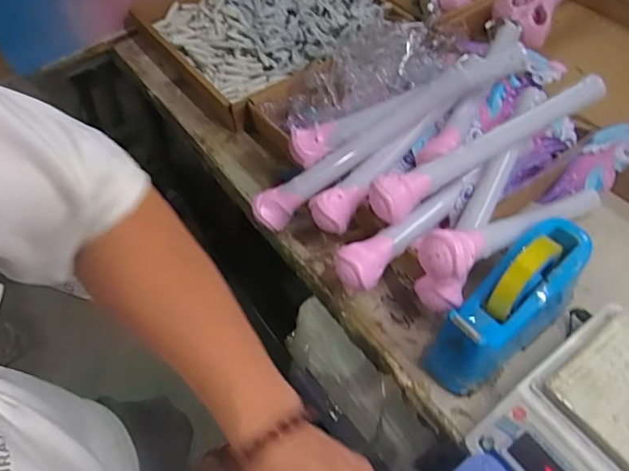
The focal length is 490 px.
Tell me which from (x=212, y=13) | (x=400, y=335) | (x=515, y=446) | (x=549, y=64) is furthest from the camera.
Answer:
(x=212, y=13)

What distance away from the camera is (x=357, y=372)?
719 millimetres

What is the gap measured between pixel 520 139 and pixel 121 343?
3.376 ft

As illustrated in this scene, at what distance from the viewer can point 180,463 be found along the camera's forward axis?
115.5cm

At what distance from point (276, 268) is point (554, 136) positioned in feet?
3.075

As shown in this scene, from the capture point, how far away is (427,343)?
551mm

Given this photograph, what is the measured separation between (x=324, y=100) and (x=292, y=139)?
17.9 cm

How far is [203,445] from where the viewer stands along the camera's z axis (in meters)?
1.167

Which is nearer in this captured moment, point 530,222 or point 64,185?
point 64,185

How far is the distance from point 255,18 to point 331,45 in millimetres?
158

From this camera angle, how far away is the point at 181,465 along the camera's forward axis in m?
1.151

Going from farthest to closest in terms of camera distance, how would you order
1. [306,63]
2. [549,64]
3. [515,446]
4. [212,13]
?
[212,13], [306,63], [549,64], [515,446]

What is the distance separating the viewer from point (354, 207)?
0.592 metres

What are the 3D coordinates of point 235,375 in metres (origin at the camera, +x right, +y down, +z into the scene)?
(-0.052, 0.093, 0.333)

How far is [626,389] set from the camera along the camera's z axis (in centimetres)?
43.5

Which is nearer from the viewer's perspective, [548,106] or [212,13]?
[548,106]

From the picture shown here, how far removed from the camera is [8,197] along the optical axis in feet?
0.866

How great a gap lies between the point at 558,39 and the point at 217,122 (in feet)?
2.091

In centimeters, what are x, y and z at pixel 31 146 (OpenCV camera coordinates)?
(-14.8, -4.7, 27.2)

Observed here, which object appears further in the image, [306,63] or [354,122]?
[306,63]

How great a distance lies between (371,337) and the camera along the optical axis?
0.562 meters

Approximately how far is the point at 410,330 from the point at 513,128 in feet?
0.875

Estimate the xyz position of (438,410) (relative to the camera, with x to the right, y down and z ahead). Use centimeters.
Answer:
(13.0, 18.4, 51.0)
